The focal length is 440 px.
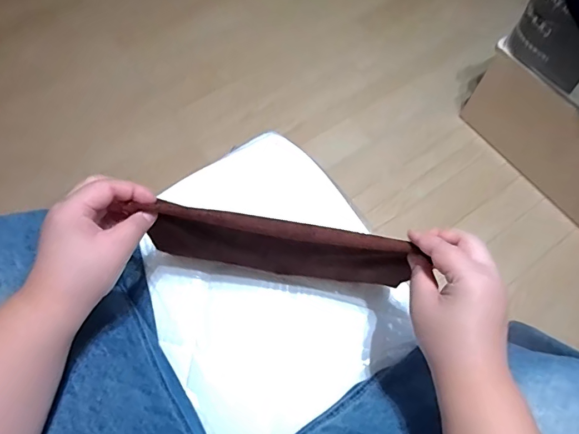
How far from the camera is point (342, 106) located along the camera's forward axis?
1.310m

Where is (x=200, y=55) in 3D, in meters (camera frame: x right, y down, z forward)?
(-0.274, -0.496, 1.364)

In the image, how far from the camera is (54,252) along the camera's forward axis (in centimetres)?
37.8

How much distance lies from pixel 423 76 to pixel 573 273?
711 millimetres

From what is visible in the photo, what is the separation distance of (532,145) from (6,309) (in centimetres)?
124.0

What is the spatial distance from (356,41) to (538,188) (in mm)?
735

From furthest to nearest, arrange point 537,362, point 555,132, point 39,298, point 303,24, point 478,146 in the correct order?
point 303,24 > point 478,146 > point 555,132 > point 537,362 > point 39,298

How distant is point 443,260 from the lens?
0.374 meters

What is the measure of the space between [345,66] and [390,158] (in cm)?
38.7

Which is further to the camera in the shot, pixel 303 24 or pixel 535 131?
pixel 303 24

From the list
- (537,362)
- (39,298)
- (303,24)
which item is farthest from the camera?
(303,24)

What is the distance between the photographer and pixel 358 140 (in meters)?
1.227

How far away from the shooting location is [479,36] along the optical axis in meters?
1.442

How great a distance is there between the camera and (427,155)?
1253 mm

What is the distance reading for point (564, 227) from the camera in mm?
1199

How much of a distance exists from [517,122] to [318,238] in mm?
1004

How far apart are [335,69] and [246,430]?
3.818 feet

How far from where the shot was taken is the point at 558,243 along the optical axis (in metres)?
1.173

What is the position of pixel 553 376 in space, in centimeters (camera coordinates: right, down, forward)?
(27.6, 16.6, 46.4)

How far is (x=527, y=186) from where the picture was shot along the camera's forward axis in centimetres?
122.1

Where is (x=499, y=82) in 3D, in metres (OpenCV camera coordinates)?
(0.561, -0.359, 1.189)

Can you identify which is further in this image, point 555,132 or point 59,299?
point 555,132

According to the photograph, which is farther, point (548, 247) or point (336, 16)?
point (336, 16)
